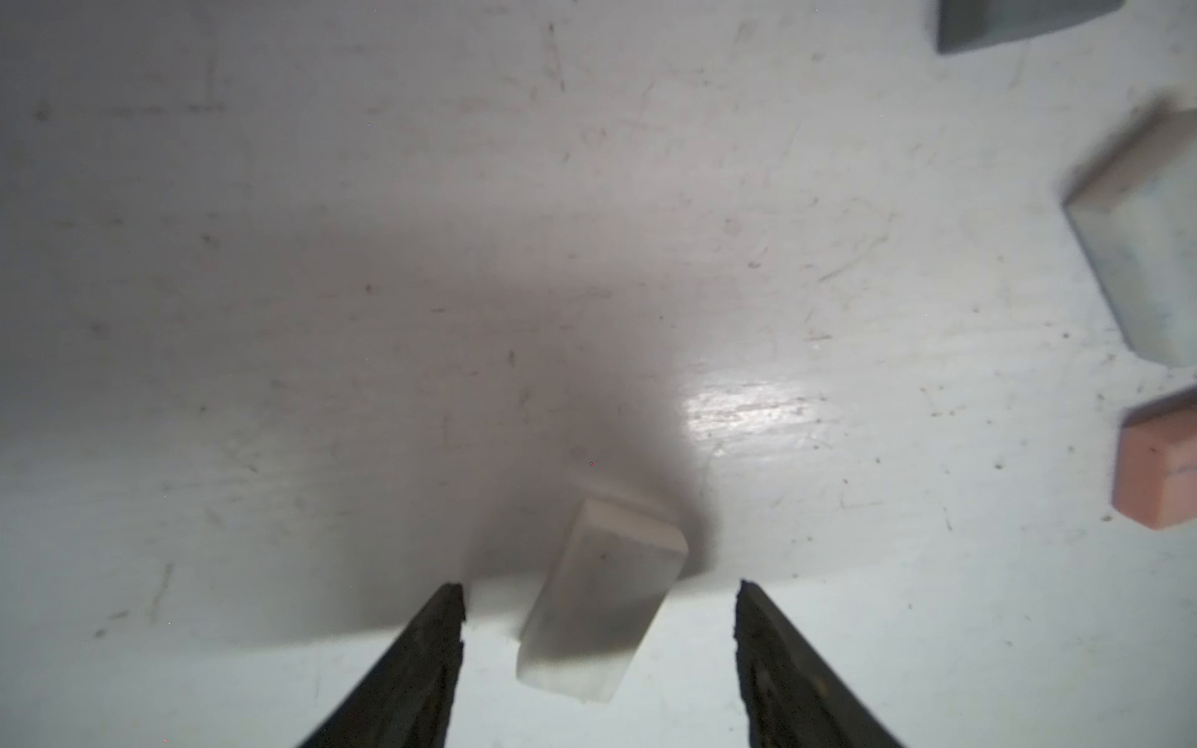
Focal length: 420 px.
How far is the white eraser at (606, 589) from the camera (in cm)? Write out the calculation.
Physical size ≈ 4.7 cm
Edge pixels: (556, 692), (643, 514)
Size in pixels = sqrt((643 - 556)^2 + (692 - 514)^2) = 198 px
Depth = focal length * physical size / size in pixels = 420 * 4.7 / 198 = 10.0 cm
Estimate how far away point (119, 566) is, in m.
0.089
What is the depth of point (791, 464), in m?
0.098
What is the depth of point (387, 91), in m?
0.069
